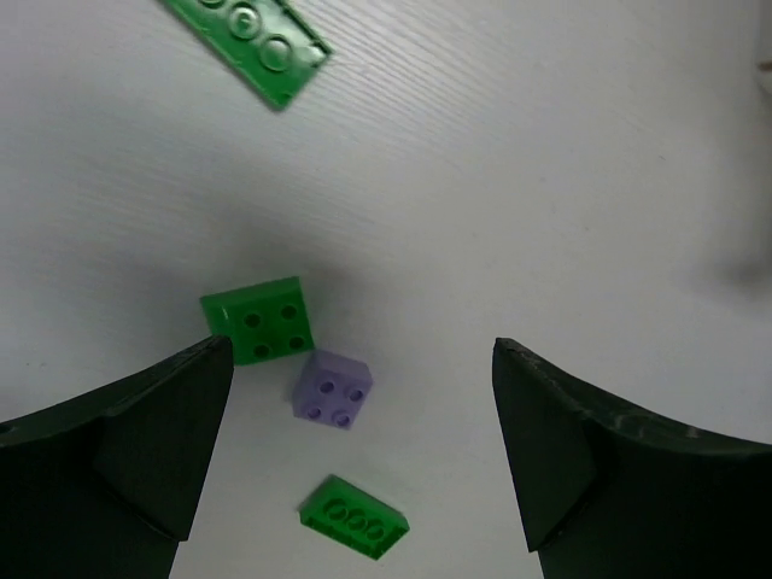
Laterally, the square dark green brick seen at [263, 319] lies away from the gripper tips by five centimetres to the left.
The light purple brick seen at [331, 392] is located nine centimetres from the end effector's fingertips.
